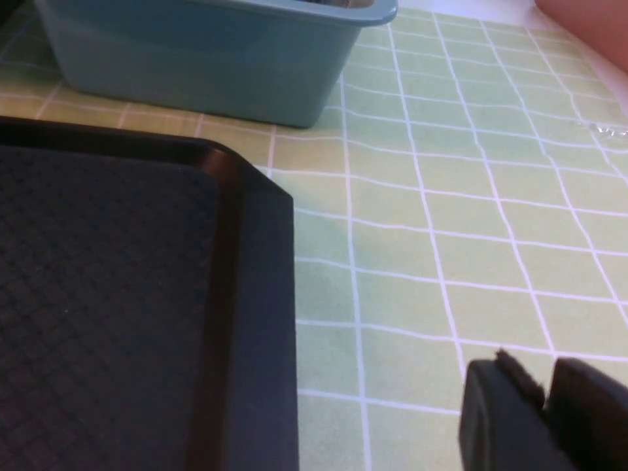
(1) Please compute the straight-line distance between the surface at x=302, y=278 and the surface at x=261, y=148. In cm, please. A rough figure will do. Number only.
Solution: 11
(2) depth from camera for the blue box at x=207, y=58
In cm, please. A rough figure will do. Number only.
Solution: 36
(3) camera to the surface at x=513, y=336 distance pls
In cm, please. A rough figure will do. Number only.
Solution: 29
